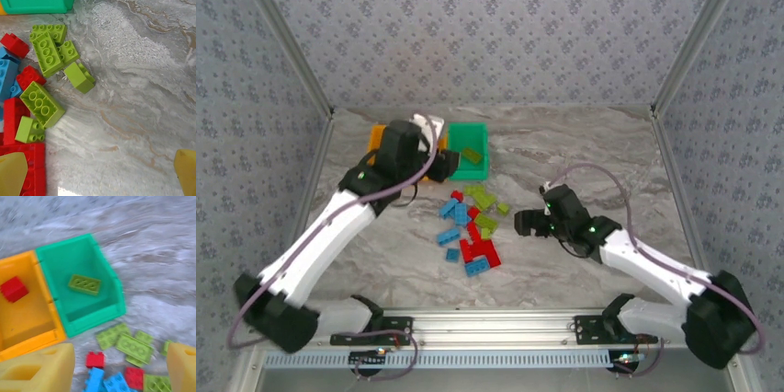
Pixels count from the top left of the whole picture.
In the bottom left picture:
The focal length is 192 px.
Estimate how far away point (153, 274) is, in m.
0.47
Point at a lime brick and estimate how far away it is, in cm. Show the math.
Position in the image: (84, 284)
Edges: (69, 281), (99, 287)
Size in pixels = √((99 − 69)² + (287 − 281)²) = 31 px
True size ≈ 6.5 cm
Distance from the camera = focal length × true size / size in pixels = 192 × 6.5 / 31 = 40.3 cm
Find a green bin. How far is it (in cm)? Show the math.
Position in the image: (105, 310)
Edges: (67, 239), (99, 324)
Size in pixels = √((99 − 67)² + (324 − 239)²) = 91 px
True size ≈ 18.4 cm
Distance from the camera = focal length × true size / size in pixels = 192 × 18.4 / 91 = 38.8 cm
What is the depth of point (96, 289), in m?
0.41
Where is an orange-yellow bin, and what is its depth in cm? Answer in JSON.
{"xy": [8, 327], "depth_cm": 36.7}
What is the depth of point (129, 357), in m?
0.35
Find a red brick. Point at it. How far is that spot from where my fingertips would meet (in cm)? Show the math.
Where the fingertips would meet: at (120, 353), depth ≈ 9.3 cm
Red brick: at (13, 288), depth ≈ 37.7 cm
Forward = object depth − fingertip depth = 37.7 − 9.3 = 28.4 cm
Right of the fingertips ≈ -20.8 cm
Down from the fingertips ≈ -2.2 cm
Distance = √(forward² + right² + down²) = √(28.4² + (-20.8)² + (-2.2)²) = 35.3 cm
